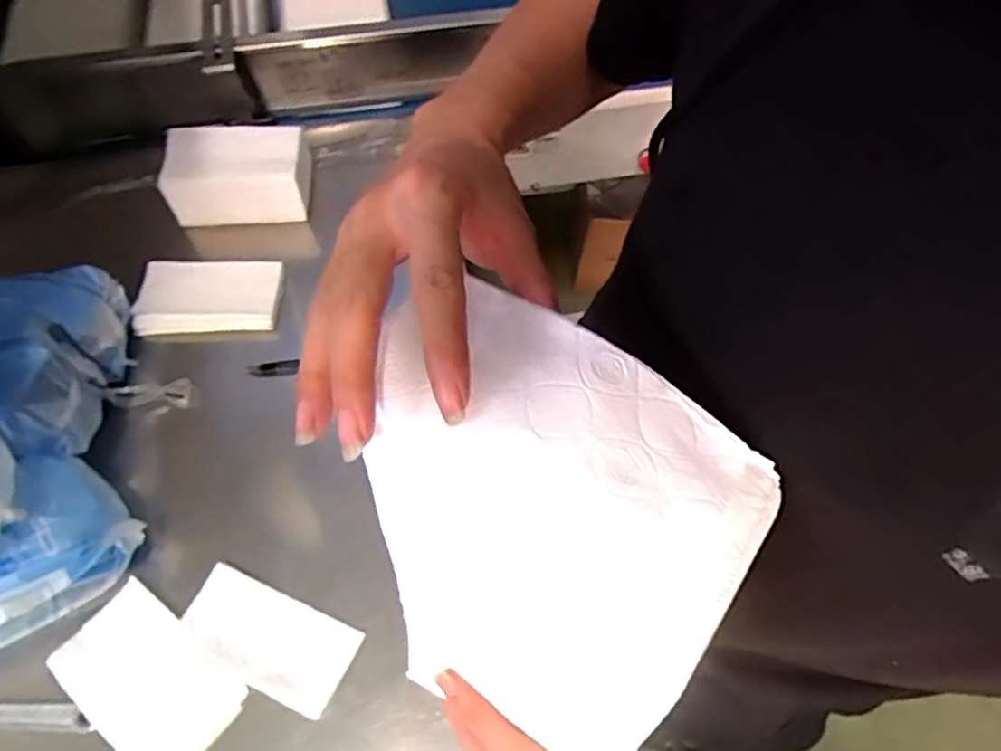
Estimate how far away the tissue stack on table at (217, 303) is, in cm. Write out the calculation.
Endpoints: (134, 302), (280, 302)
True span ≈ 16.6 cm
Span in the image = 280 - 134 = 146 px
Focal length ≈ 660 px
Distance = focal length * true span / span in the image = 660 * 16.6 / 146 = 75.0 cm
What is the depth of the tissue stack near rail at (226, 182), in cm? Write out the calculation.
Endpoints: (158, 177), (312, 177)
True span ≈ 18.6 cm
Span in the image = 312 - 158 = 154 px
Distance = focal length * true span / span in the image = 660 * 18.6 / 154 = 79.7 cm
